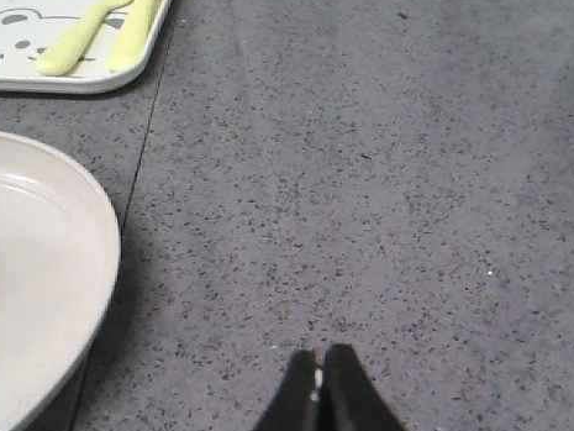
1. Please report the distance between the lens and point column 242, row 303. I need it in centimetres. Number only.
26.8
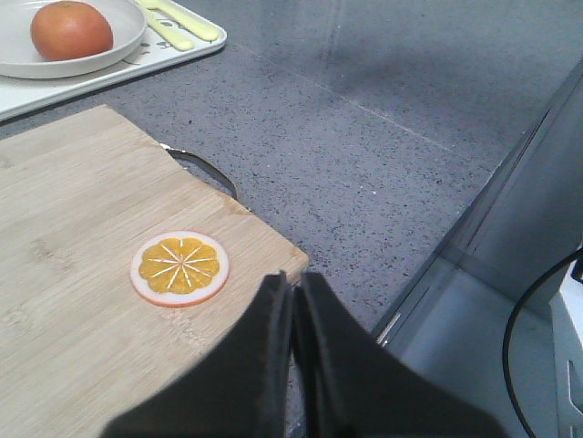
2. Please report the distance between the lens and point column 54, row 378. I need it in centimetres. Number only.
22.1
